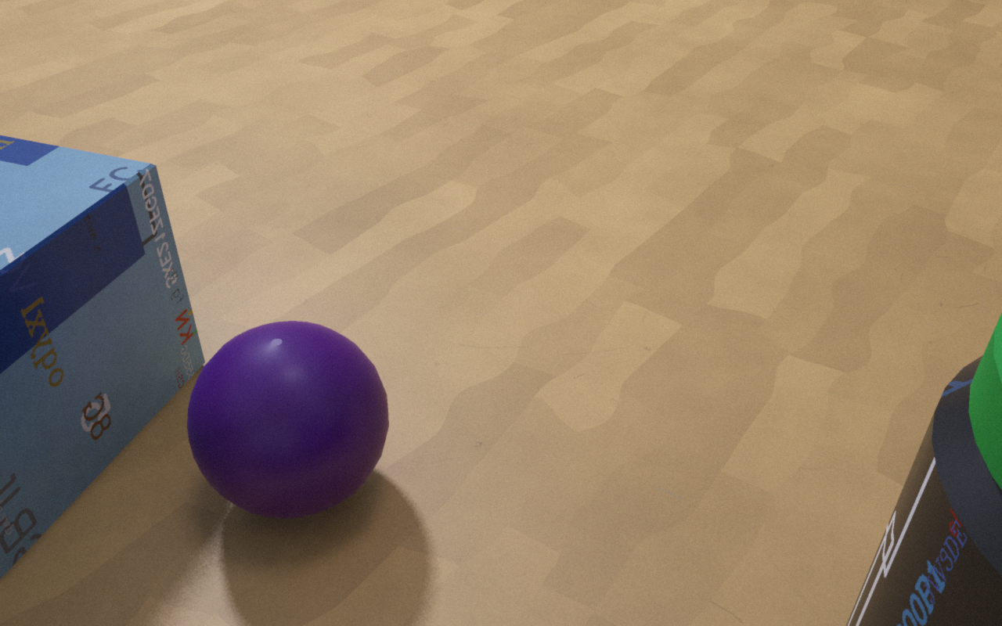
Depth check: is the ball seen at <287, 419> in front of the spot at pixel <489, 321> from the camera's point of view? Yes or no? yes
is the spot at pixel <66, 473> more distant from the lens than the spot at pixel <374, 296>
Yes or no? no
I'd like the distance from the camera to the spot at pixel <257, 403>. 19.8 cm
